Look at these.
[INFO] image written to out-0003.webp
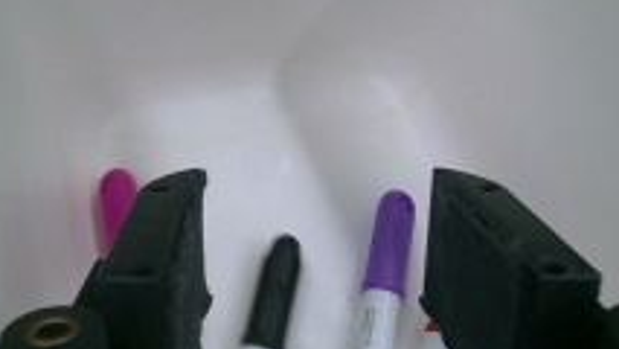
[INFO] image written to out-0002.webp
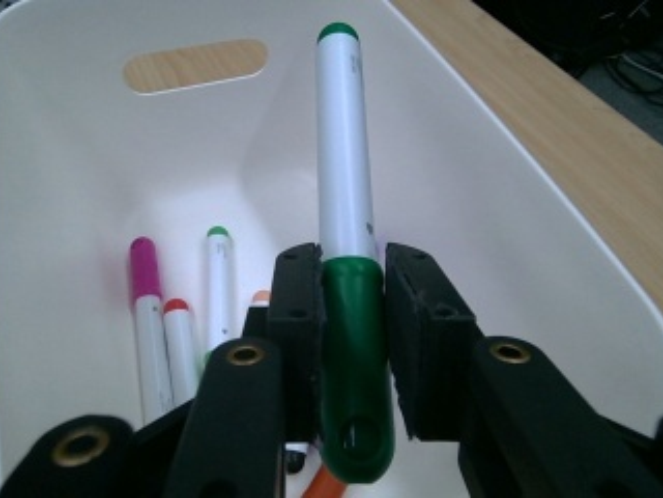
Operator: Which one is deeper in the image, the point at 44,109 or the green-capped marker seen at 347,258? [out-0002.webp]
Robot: The point at 44,109.
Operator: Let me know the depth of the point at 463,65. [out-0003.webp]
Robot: 27.1 cm.
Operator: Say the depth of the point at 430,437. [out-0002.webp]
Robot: 7.8 cm.
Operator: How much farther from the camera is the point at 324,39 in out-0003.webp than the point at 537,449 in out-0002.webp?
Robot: 23.1 cm.
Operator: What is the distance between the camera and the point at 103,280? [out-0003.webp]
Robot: 7.0 cm.
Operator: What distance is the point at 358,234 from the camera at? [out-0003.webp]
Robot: 27.3 cm.
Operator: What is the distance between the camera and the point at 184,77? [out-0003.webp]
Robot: 27.2 cm.
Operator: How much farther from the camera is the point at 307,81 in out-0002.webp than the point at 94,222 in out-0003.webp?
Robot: 3.8 cm.
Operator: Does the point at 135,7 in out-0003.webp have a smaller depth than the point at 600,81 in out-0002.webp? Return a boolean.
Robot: True
